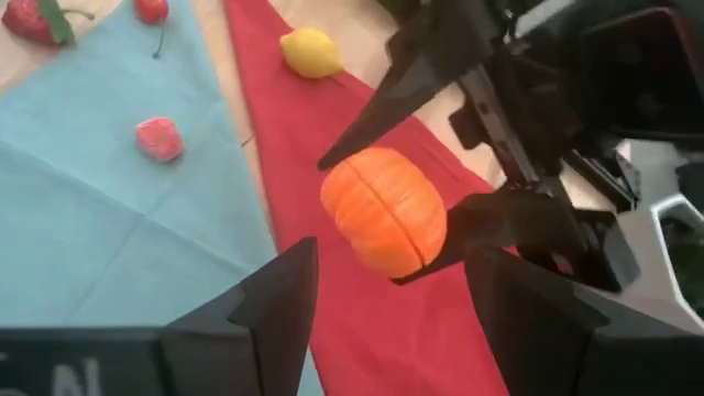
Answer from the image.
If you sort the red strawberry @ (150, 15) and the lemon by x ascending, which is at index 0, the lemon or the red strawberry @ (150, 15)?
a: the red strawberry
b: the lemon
a
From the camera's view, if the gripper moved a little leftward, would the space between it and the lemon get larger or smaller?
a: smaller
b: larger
a
